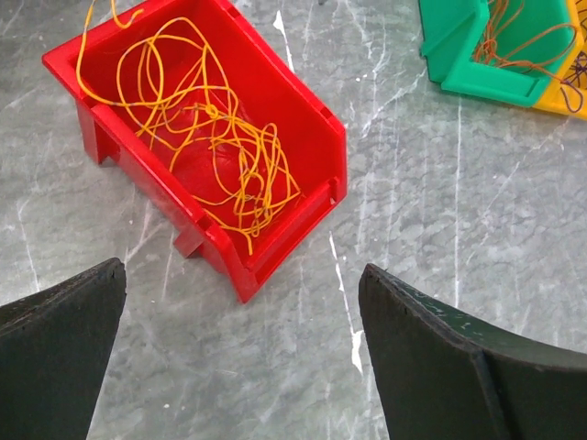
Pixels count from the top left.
Operator: what is distance of the spot at pixel (532, 181) to the camera
Robot: 457 mm.
Operator: Please tell me whether the spot at pixel (437, 297) or the spot at pixel (305, 346) is farther from the camera.
Robot: The spot at pixel (437, 297).
Operator: Would you say the spot at pixel (324, 249) or the spot at pixel (480, 293) is farther from the camera?
Robot: The spot at pixel (480, 293).
Operator: Less than 100 mm between the lens and the spot at pixel (252, 117)? Answer yes or no.
Robot: No.
Operator: What's the camera depth reading for the spot at pixel (217, 203)?
Robot: 292 mm.
